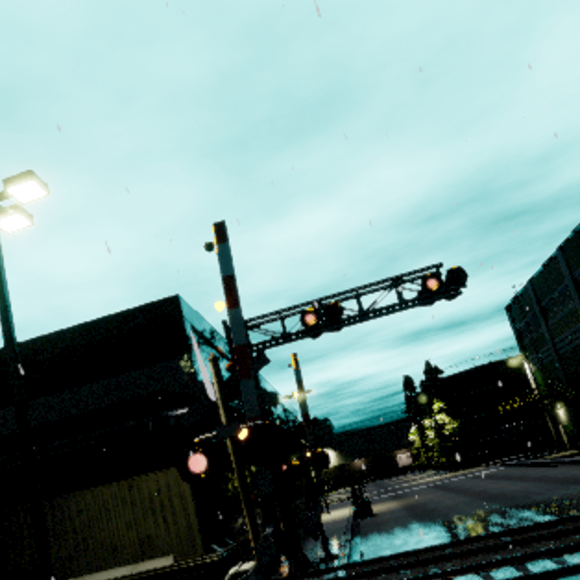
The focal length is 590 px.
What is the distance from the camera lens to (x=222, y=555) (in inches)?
618

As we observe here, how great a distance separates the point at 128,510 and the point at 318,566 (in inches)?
280

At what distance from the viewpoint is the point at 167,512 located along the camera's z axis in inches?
633

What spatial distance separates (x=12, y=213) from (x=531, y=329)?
53228 mm

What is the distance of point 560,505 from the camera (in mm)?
22725

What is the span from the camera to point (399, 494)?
183 feet

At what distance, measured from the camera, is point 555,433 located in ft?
188

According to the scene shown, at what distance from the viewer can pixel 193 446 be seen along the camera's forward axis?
370 inches

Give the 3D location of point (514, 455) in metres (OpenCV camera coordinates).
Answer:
(27.65, 21.39, 74.80)

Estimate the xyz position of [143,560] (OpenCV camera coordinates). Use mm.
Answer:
(-4241, 7832, 15710)

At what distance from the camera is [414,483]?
72303 millimetres

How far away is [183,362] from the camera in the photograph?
22.1 meters

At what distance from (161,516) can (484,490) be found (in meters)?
27.4

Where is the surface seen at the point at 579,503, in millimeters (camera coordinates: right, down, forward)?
(10559, 8095, 22093)

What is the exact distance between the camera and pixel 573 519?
17.2m

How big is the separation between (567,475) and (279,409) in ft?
77.6
